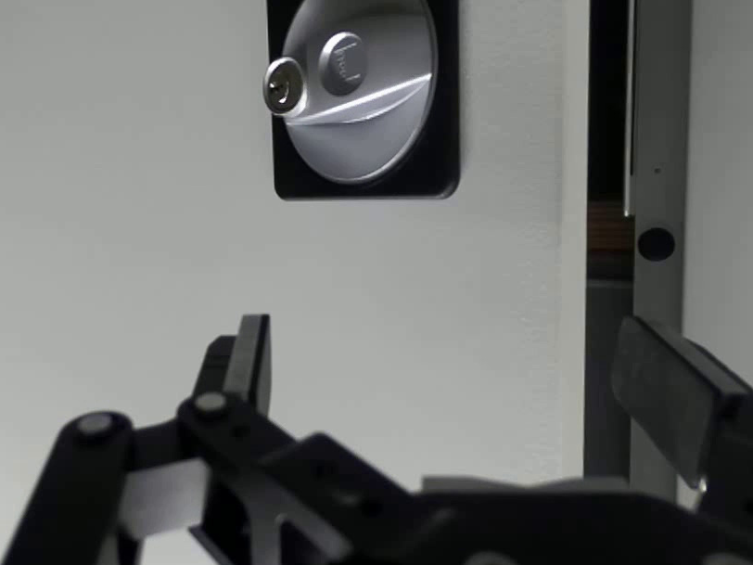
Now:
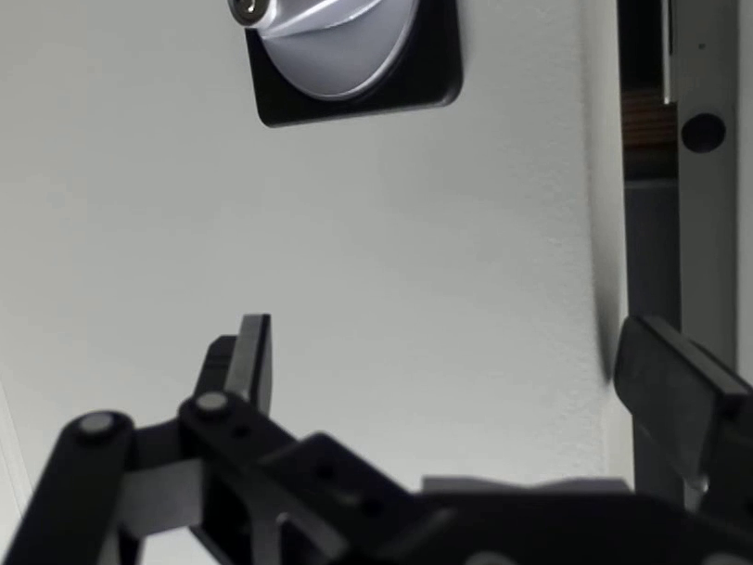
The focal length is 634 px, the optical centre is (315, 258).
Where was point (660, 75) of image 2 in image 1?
[622, 191]
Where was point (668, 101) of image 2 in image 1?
[627, 214]
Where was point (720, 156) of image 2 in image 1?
[669, 264]
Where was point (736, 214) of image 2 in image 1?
[681, 318]
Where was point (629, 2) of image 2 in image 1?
[597, 127]
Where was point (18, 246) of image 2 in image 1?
[4, 285]
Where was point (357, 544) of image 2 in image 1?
on the gripper
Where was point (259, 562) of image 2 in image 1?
on the gripper
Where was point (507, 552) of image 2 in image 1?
on the gripper
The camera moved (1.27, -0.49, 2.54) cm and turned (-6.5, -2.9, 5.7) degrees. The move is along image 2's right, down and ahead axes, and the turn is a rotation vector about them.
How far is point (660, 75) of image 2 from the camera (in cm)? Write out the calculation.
Same point in image 1: (622, 191)
Lens distortion: small
Without the rotation = (622, 191) rotated by (6.5, 2.9, -5.7) degrees = (658, 81)
Disparity in y = 81 - 75 = 6 px, too small to triangulate
Depth by eye ~ 25.5 cm
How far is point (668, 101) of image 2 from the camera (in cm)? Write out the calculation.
Same point in image 1: (627, 214)
Lens distortion: small
Without the rotation = (627, 214) rotated by (6.5, 2.9, -5.7) degrees = (664, 105)
Disparity in x = 664 - 668 = -4 px, too small to triangulate
Depth by eye ~ 25.3 cm
